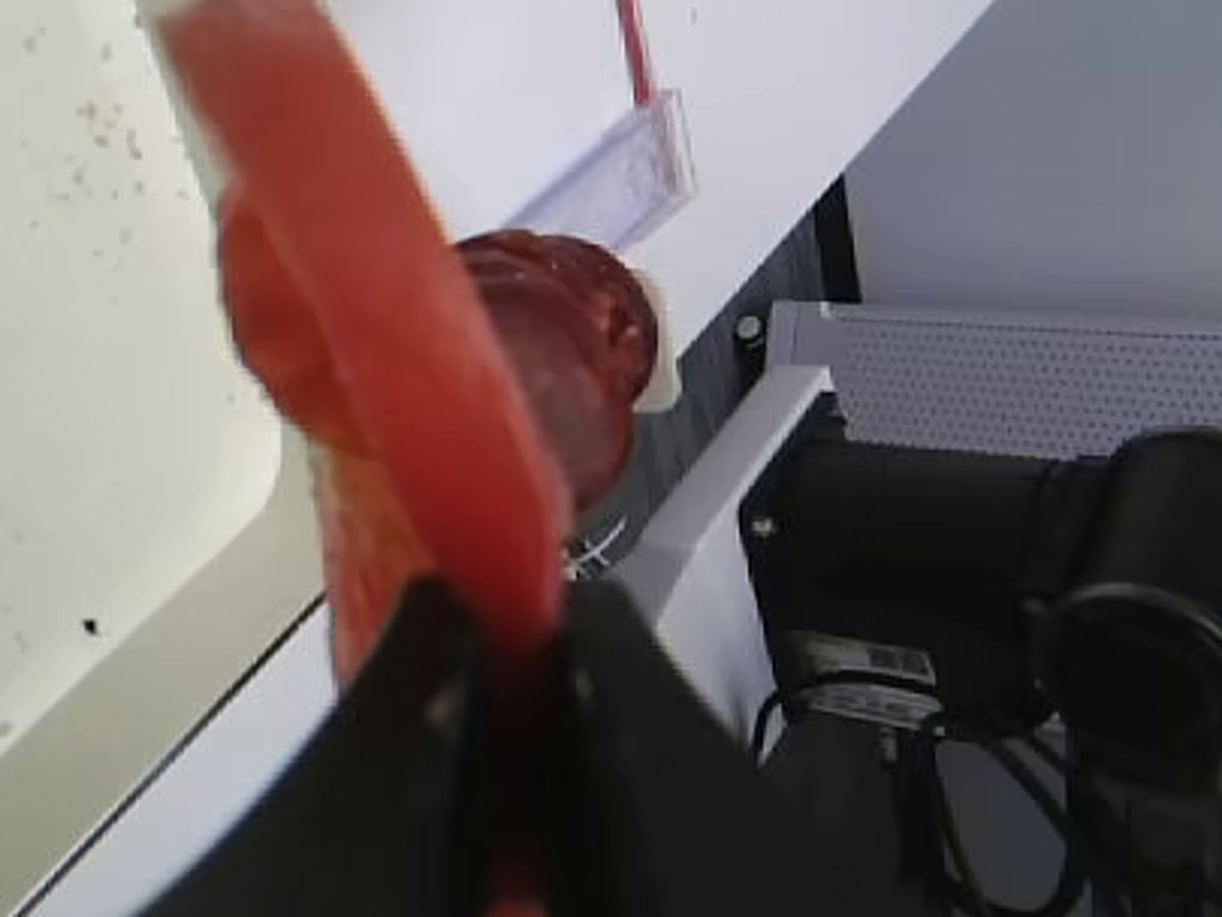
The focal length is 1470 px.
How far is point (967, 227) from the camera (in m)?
1.859
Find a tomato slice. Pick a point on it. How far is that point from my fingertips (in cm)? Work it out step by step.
Where the fingertips would meet: pixel (520, 682), depth: about 12.1 cm
Tomato slice: pixel (360, 321), depth: about 10.3 cm
Ahead = object depth - fingertip depth = 10.3 - 12.1 = -1.8 cm
Right of the fingertips: about -1.1 cm
Down from the fingertips: about -2.9 cm
Straight-line distance = sqrt(ahead^2 + right^2 + down^2) = sqrt((-1.8)^2 + (-1.1)^2 + (-2.9)^2) = 3.6 cm
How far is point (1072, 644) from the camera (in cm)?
43.5
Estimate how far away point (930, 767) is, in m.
0.522
